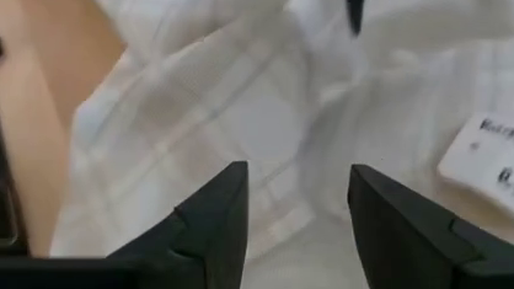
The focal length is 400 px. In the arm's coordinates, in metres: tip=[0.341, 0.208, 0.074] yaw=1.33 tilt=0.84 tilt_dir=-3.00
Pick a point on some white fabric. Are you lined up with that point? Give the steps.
White fabric: pixel (510, 14)
Going straight down, the gripper lands at: (358, 214)
Error right in the picture ≈ 0.080 m
Error up in the picture ≈ 0.091 m
Picture right, in the arm's axes = (cos(yaw), sin(yaw)) = (cos(1.33), sin(1.33)) = (0.238, 0.971)
Picture up, in the arm's axes = (-sin(yaw), cos(yaw)) = (-0.971, 0.238)
Move = error right × picture right + error up × picture up = 0.080 × (0.238, 0.971) + 0.091 × (-0.971, 0.238) = (-0.069, 0.099) m
Target = tip + move = (0.341, 0.208) + (-0.069, 0.099) = (0.272, 0.307) m
Length of the move = √((-0.069)² + 0.099²) = 0.121 m
Lined up (within 0.02 m)? 0.121 ≥ 0.02, so no
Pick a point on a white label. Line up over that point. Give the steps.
White label: pixel (504, 160)
Going straight down, the gripper lands at: (358, 214)
Error right in the picture ≈ 0.059 m
Error up in the picture ≈ 0.016 m
Picture right, in the arm's axes = (cos(yaw), sin(yaw)) = (cos(1.33), sin(1.33)) = (0.238, 0.971)
Picture up, in the arm's axes = (-sin(yaw), cos(yaw)) = (-0.971, 0.238)
Move = error right × picture right + error up × picture up = 0.059 × (0.238, 0.971) + 0.016 × (-0.971, 0.238) = (-0.001, 0.061) m
Target = tip + move = (0.341, 0.208) + (-0.001, 0.061) = (0.340, 0.269) m
Length of the move = √((-0.001)² + 0.061²) = 0.061 m
Already lined up (within 0.02 m)? 0.061 ≥ 0.02, so no
